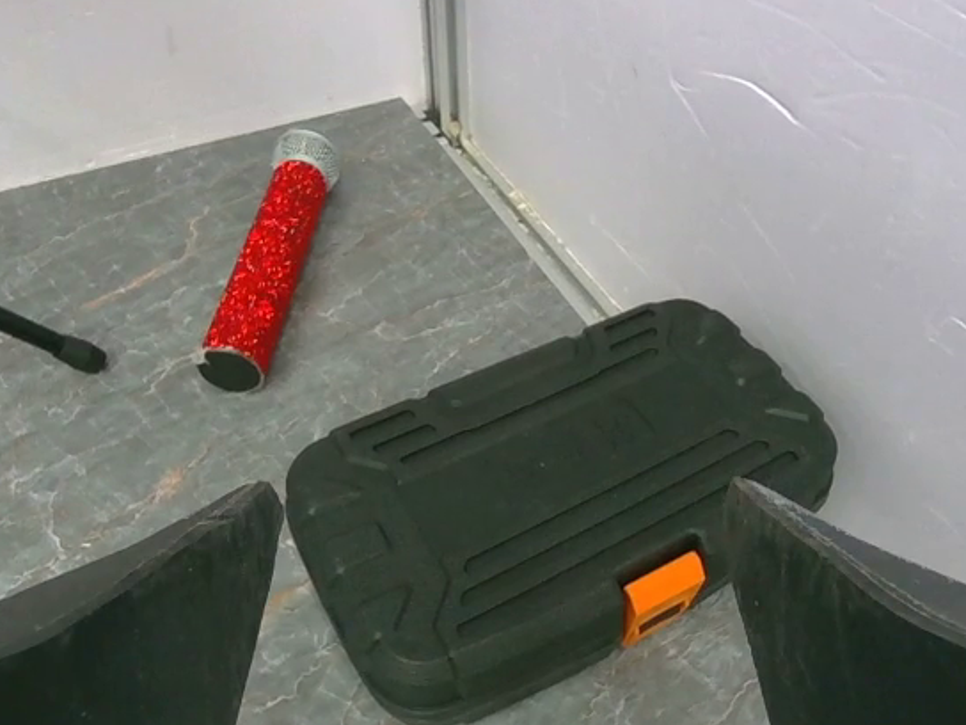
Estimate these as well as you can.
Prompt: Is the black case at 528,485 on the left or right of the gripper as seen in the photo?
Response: right

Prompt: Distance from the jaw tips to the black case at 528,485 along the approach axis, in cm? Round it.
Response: 11

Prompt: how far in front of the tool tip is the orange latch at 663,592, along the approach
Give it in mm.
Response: 58

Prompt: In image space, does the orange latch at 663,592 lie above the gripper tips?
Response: no

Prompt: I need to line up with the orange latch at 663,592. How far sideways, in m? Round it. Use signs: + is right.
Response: 0.06

